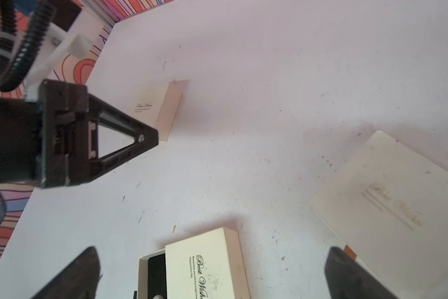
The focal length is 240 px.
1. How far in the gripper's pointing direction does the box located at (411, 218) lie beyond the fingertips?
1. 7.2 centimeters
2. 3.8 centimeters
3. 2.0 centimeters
1
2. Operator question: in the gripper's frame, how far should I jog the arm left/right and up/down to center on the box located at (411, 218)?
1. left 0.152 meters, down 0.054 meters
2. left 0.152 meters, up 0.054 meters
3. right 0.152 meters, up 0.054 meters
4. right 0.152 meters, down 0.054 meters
4
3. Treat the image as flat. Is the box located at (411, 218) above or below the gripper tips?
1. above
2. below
1
